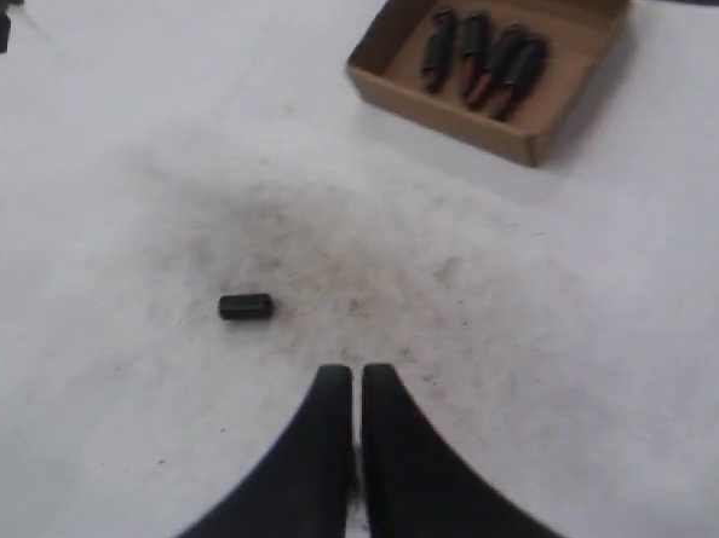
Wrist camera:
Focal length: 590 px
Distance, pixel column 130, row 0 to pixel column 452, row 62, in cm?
Roughly 35.9 cm.
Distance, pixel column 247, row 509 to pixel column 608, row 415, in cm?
Roughly 31.1 cm.
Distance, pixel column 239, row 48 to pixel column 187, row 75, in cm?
Roughly 5.3 cm.
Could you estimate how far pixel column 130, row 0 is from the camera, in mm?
Approximately 602 mm.
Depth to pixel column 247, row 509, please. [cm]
Close to 7.0 cm.
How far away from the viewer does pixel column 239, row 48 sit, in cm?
Roughly 52.9 cm from the viewpoint.
